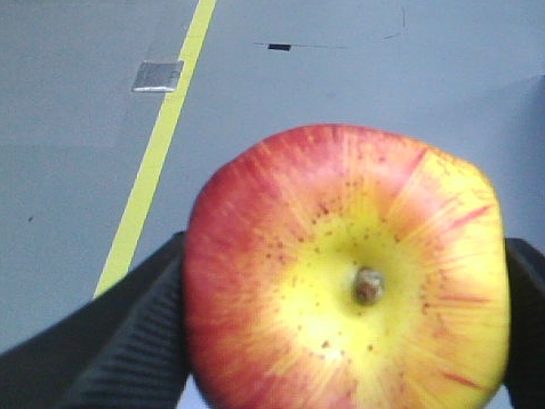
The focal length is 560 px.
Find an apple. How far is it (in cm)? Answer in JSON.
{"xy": [347, 285], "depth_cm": 10.8}
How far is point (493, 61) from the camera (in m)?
1.514
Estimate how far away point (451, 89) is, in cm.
146.1
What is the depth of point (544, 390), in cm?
9.8
